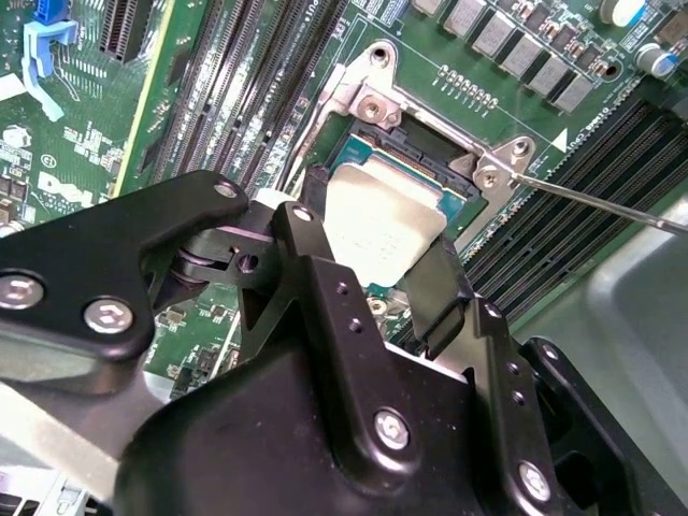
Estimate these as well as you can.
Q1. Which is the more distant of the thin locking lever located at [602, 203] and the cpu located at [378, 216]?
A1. the cpu

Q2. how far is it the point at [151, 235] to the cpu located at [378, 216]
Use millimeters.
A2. ~82 mm

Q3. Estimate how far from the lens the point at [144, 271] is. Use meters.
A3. ~0.080 m

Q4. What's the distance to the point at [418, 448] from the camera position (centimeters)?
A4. ~6.3 cm

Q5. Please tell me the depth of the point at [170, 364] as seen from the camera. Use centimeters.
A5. ~21.9 cm

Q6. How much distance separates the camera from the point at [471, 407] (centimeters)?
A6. ~8.7 cm

